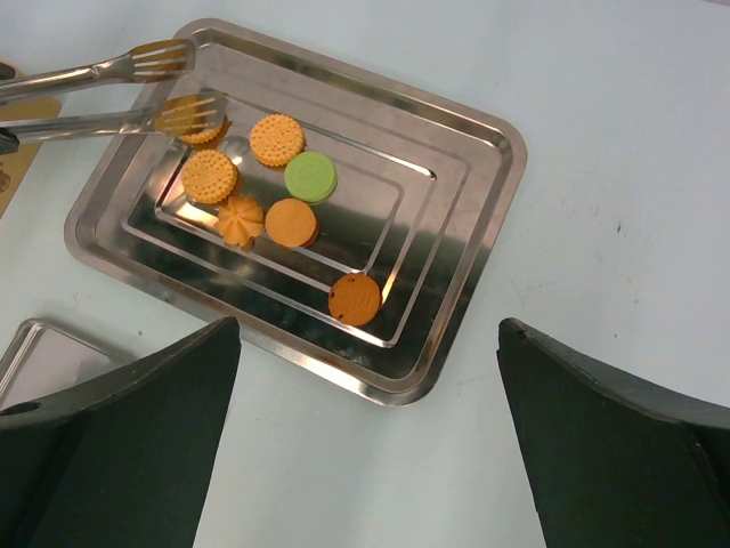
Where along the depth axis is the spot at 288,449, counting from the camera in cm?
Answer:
Looks like 34.6 centimeters.
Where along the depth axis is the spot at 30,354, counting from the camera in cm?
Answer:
Looks like 37.2 centimeters.
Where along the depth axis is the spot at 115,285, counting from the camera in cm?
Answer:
Looks like 38.4 centimeters.
